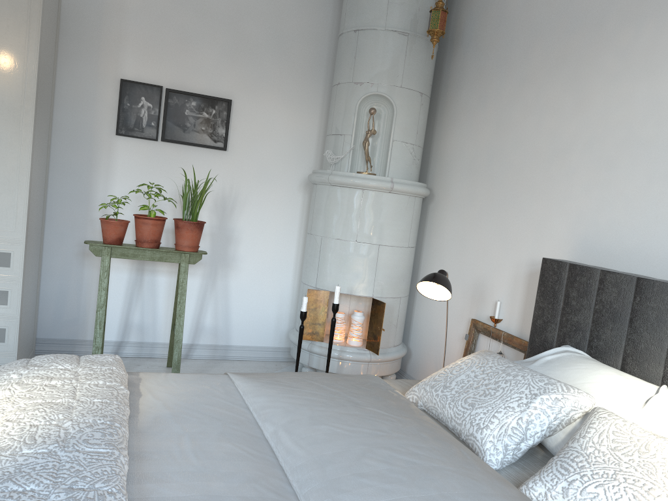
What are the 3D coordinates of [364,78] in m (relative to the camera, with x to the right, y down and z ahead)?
(0.18, -1.07, 3.39)

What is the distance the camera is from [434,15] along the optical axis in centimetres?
322

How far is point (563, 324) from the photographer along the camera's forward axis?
7.62 feet

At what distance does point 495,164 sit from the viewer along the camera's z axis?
3139 millimetres

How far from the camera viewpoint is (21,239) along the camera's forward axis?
2843 mm

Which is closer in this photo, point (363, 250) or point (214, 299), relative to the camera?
point (363, 250)

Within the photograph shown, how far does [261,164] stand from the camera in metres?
3.91

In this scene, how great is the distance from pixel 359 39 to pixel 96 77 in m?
1.61

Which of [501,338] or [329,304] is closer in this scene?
[501,338]

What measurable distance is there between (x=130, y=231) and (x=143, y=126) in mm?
668

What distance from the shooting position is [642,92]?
88.7 inches

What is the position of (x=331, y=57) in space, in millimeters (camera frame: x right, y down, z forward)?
(-16, -1393, 3961)

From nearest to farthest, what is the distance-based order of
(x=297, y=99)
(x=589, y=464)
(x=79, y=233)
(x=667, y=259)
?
1. (x=589, y=464)
2. (x=667, y=259)
3. (x=79, y=233)
4. (x=297, y=99)

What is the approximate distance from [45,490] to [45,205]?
2759 millimetres

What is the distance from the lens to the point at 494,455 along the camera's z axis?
4.96 ft

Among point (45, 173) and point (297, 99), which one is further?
point (297, 99)

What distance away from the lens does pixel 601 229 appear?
2388mm

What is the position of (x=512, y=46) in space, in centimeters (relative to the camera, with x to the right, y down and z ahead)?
(95, -114, 309)

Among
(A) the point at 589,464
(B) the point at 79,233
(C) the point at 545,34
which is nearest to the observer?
(A) the point at 589,464

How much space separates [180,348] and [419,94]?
2037mm

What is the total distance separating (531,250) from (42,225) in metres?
2.72

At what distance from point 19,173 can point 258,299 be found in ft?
5.67

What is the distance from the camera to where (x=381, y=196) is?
3379 millimetres
